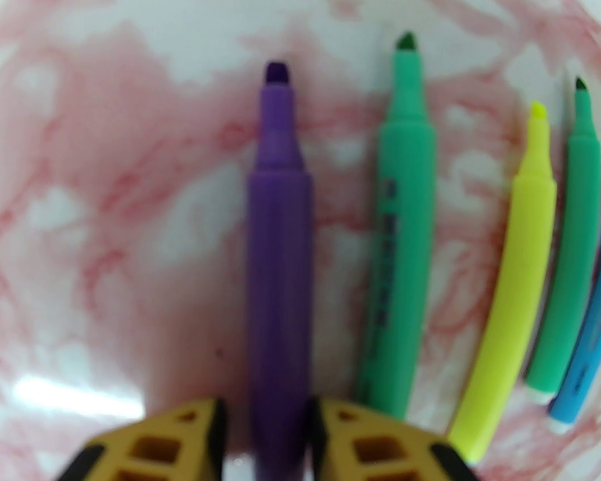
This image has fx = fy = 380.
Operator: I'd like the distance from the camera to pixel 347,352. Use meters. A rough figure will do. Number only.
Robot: 0.10
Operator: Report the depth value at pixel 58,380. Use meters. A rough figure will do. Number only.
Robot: 0.08
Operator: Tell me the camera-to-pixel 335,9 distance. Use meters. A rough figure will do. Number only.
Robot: 0.09
